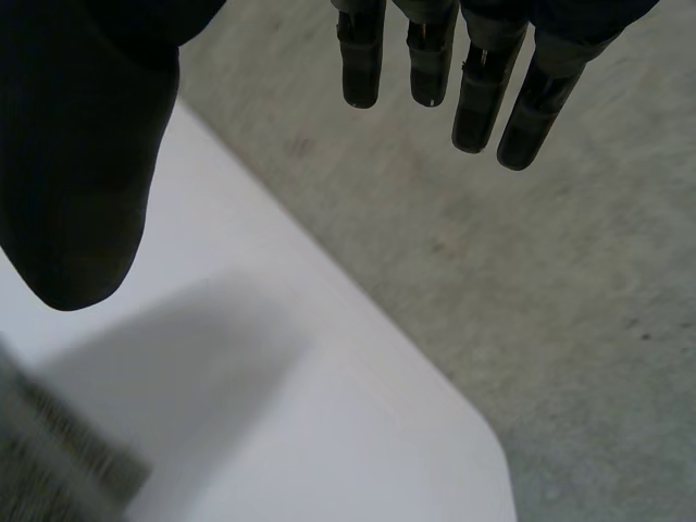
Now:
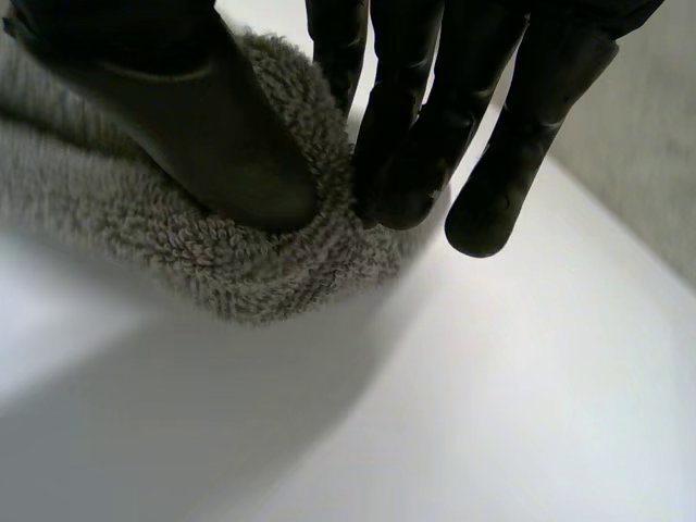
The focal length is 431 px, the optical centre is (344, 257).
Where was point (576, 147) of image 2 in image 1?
[403, 240]
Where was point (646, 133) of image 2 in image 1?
[466, 232]
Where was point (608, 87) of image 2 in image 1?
[430, 183]
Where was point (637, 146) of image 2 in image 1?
[459, 244]
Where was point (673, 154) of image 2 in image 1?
[490, 256]
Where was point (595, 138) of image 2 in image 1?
[420, 233]
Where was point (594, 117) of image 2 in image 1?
[418, 212]
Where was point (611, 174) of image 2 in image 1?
[437, 271]
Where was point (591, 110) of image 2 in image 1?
[415, 204]
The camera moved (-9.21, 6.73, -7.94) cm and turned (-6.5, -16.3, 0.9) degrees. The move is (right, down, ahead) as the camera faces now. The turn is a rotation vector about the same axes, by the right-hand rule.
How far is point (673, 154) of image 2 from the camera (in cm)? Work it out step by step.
Same point in image 1: (490, 256)
Lens distortion: small
Without the rotation = (490, 256) rotated by (6.5, 16.3, -0.9) degrees = (647, 199)
Parallax in y = 199 - 154 = 45 px
Pixels from centre = 199 - 257 = -58 px
Depth = (focal length * move down - pixels from centre * move ahead) / parallax = (431 * 6.73 - (-58) * (-7.94)) / 45 = (2900.63 - 460.52) / 45 = 2440.11 / 45 = 54.2 cm
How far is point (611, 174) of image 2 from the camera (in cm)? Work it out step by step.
Same point in image 1: (437, 271)
Lens distortion: small
Without the rotation = (437, 271) rotated by (6.5, 16.3, -0.9) degrees = (578, 218)
Parallax in y = 218 - 174 = 44 px
Pixels from centre = 218 - 257 = -39 px
Depth = (focal length * move down - pixels from centre * move ahead) / parallax = (431 * 6.73 - (-39) * (-7.94)) / 44 = (2900.63 - 309.66) / 44 = 2590.97 / 44 = 58.9 cm
